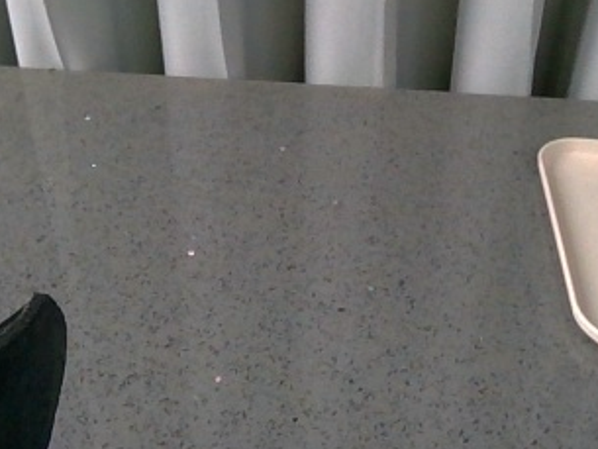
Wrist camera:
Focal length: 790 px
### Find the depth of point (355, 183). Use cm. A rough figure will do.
56 cm

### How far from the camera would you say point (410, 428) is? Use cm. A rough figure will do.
38 cm

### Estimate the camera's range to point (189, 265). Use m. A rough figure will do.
0.48 m

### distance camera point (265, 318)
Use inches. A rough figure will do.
17 in

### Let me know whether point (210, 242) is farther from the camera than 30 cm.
yes

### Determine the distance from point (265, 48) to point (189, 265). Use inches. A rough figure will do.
12 in

